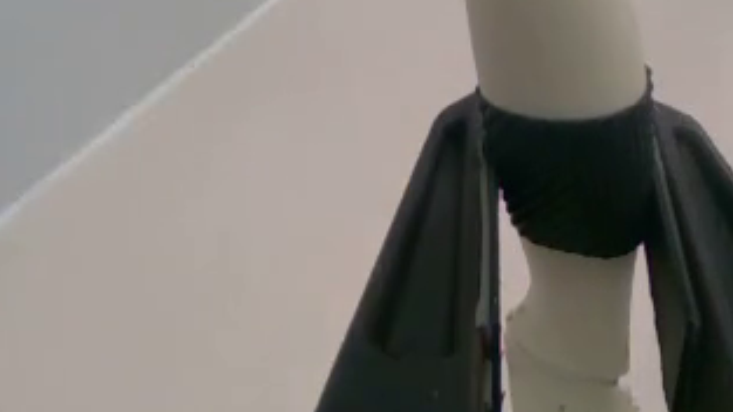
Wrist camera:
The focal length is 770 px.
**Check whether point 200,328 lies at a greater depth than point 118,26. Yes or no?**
No.

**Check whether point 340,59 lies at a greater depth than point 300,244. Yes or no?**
Yes.

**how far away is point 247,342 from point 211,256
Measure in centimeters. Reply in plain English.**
Straight line: 9.8 cm.

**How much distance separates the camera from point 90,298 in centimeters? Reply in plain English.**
59.3 cm, roughly.

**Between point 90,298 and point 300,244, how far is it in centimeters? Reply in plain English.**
About 15.1 cm, straight-line.

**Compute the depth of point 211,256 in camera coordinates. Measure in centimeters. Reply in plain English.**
Roughly 60.9 cm.

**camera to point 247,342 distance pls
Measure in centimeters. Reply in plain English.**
53.6 cm or so.

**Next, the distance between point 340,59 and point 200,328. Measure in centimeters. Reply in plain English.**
Somewhere around 37.0 cm.

